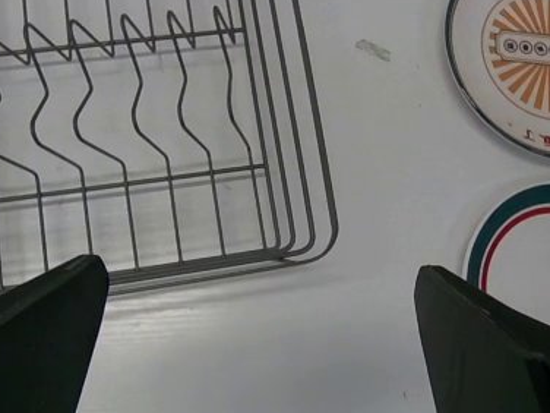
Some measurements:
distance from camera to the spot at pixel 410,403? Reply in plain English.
Maybe 42.0 centimetres.

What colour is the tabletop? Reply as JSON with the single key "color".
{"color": "white"}

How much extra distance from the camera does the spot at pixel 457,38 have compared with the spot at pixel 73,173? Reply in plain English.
Close to 6.4 centimetres.

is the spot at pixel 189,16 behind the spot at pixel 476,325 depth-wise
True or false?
true

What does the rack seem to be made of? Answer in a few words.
Metal wire

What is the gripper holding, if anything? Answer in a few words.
Nothing

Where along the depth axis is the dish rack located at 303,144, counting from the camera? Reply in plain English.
Depth: 45.2 centimetres.

